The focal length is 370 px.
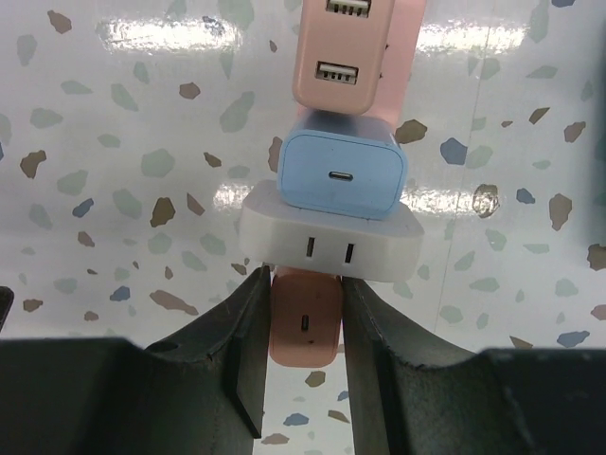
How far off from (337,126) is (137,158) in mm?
124

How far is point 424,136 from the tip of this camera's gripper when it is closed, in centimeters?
9.6

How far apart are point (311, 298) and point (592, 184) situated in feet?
0.556

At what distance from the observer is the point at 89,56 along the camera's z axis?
0.179m

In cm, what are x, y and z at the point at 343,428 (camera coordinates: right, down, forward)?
(0.5, 2.8, 5.3)

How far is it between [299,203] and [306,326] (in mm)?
42

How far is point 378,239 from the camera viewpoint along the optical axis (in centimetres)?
11.9

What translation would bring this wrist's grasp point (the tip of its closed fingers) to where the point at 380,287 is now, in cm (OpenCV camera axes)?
(4.3, 1.4, 7.2)

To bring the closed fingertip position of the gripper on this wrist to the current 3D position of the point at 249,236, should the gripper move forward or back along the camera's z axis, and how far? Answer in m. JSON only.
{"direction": "back", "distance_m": 0.028}

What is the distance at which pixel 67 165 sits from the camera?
20.1 cm

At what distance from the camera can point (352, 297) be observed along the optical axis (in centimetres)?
11.6

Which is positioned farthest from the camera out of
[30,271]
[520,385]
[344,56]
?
[30,271]

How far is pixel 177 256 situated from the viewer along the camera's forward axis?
220mm

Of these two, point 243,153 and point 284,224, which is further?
point 243,153

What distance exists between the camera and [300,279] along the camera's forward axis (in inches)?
5.03

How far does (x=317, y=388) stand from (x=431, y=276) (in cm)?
10.8

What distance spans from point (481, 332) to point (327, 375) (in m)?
0.217

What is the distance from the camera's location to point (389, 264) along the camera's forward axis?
12.2 cm

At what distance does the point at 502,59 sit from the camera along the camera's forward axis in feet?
0.564

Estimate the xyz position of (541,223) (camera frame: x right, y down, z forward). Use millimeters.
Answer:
(126, -5, 202)

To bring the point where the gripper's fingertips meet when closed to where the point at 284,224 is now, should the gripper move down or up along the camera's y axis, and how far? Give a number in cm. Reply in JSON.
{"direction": "up", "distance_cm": 2.1}

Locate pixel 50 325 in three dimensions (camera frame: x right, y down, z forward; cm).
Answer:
(-17.2, 6.1, 24.4)

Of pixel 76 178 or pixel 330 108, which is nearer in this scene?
pixel 330 108

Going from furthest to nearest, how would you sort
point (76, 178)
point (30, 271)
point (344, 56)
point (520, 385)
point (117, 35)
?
point (30, 271)
point (76, 178)
point (117, 35)
point (344, 56)
point (520, 385)

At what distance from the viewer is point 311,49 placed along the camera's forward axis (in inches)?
4.24

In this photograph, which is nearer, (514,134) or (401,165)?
(401,165)
